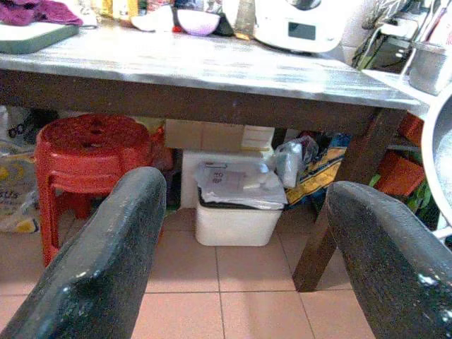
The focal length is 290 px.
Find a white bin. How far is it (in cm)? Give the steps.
Position in the image: (220, 226)
Edges: (196, 221), (273, 232)
Size in the image = √((273 - 196)² + (232 - 221)²) = 78 px
Real size ≈ 29.7 cm
Distance = focal length · real size / size in the image = 290 · 29.7 / 78 = 110.4 cm
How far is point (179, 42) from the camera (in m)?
0.783
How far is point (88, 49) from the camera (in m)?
0.580
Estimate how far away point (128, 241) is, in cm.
6.6
